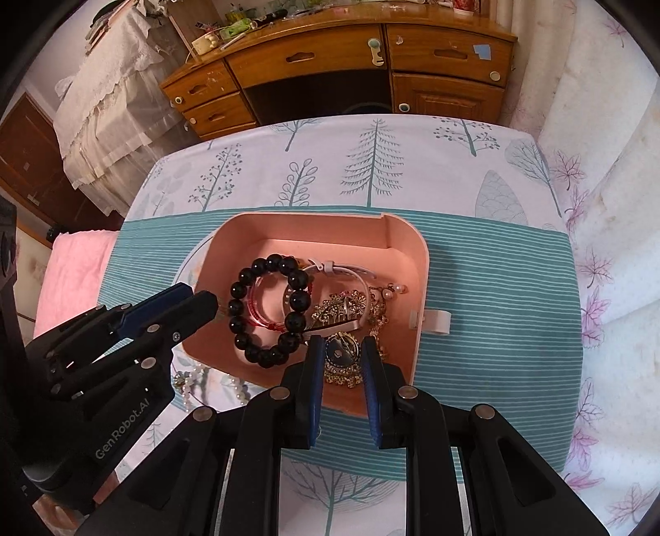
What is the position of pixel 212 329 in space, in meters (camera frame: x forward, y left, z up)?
(0.206, 0.116, -0.041)

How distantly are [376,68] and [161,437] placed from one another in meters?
0.892

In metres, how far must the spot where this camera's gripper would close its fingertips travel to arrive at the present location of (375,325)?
0.057

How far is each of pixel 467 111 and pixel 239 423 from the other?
33.65 inches

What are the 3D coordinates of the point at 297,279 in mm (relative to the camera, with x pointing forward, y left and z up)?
(177, 31, 3)

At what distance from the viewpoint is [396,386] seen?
0.085m

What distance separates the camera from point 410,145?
25.0 centimetres

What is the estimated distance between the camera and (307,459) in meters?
0.168

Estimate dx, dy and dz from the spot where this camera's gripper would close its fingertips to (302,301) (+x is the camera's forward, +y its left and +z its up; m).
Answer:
(0.043, 0.027, 0.024)

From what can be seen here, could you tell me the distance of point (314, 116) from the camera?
2.413 ft

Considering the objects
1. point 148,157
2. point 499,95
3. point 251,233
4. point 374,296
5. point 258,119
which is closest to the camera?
point 374,296

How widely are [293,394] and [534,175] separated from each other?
318 millimetres

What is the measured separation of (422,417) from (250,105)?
998 mm

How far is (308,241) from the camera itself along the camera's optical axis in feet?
0.751

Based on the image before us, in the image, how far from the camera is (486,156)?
0.747 ft

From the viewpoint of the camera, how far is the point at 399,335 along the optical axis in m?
0.185

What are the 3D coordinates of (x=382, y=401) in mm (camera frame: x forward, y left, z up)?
(75, -14, -38)

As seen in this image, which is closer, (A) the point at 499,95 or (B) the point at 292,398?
(B) the point at 292,398

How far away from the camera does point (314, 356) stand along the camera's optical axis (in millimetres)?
102

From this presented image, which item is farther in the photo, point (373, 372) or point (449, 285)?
point (449, 285)

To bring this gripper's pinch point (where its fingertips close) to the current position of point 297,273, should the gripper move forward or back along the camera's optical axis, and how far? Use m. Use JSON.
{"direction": "forward", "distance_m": 0.049}

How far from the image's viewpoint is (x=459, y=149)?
237mm

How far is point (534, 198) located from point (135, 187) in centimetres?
170.1

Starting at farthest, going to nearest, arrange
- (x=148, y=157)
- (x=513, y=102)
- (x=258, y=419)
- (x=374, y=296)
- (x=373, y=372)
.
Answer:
(x=148, y=157) > (x=513, y=102) > (x=374, y=296) > (x=373, y=372) > (x=258, y=419)

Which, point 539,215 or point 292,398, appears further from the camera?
point 539,215

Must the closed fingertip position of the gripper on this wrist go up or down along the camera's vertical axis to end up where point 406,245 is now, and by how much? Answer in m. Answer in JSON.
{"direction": "up", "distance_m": 0.066}

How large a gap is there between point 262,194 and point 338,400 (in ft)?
0.747
